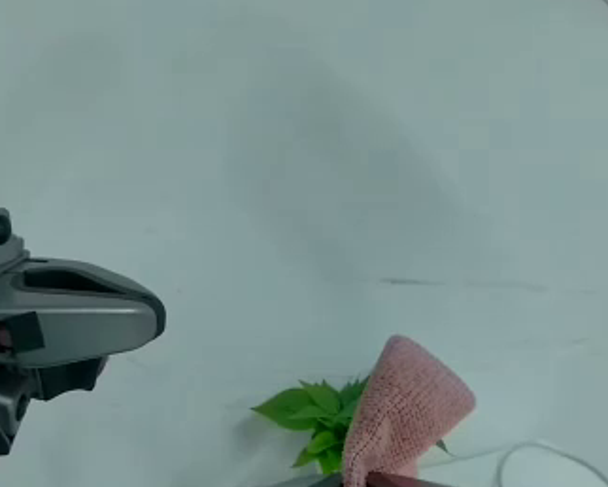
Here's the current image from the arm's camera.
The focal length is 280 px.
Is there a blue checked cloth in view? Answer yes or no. no
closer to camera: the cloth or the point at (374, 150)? the cloth
